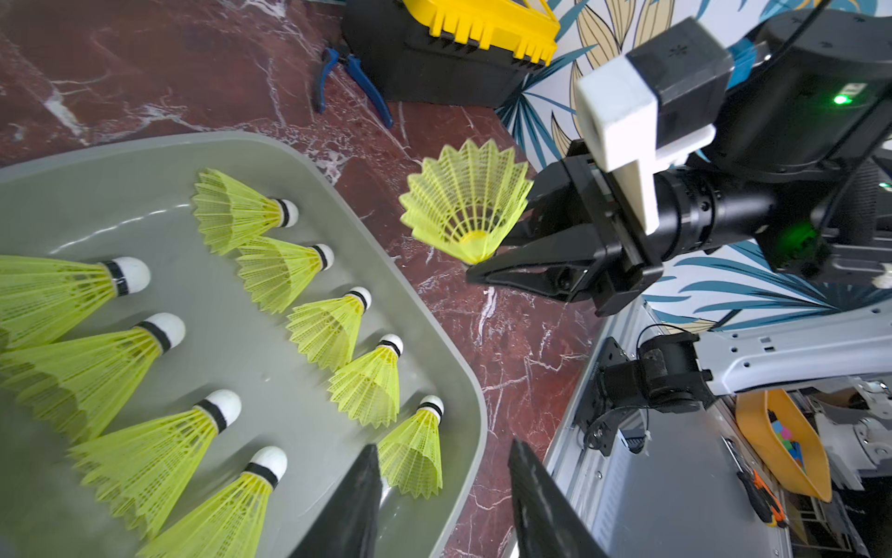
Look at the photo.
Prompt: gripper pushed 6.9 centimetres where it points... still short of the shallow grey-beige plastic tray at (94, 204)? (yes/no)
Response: yes

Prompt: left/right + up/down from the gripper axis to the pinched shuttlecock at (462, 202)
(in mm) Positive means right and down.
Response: (10, -43)

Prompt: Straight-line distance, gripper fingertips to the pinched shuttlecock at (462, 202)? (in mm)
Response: 126

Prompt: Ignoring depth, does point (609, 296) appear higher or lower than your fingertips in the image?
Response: higher

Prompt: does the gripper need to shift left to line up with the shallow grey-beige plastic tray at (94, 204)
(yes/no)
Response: yes

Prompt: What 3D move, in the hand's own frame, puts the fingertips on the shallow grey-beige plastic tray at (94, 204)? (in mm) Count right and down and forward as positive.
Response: (-253, -31, 161)

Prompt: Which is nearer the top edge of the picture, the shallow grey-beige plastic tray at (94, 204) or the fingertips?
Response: the shallow grey-beige plastic tray at (94, 204)

